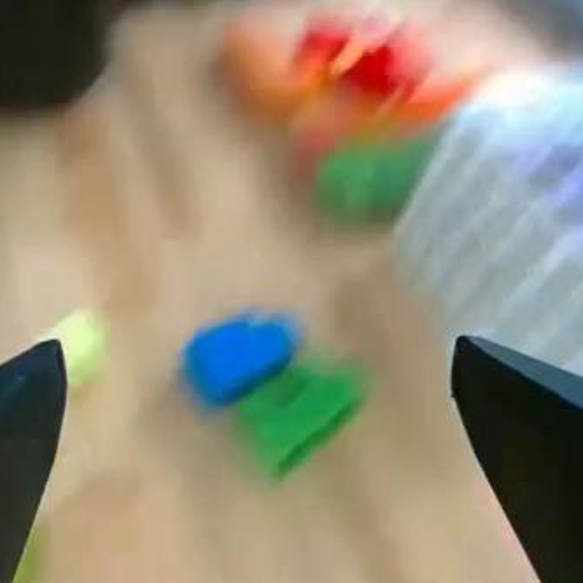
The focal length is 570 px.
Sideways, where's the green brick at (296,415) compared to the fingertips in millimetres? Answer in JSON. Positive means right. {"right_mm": 26}
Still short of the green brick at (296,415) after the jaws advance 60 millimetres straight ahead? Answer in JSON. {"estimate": true}
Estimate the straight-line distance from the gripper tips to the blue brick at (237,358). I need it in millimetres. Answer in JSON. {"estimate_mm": 188}
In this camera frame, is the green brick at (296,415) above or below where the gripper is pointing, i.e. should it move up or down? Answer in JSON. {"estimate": "down"}
